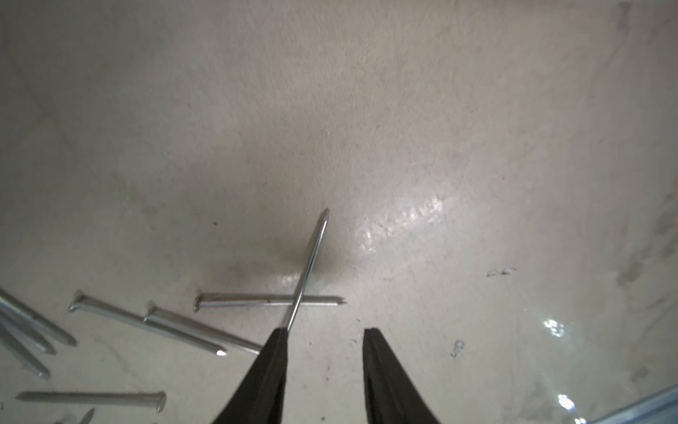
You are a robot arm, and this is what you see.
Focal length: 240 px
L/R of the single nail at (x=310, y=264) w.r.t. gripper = Left.
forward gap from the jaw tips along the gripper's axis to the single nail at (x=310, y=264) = 3 cm.
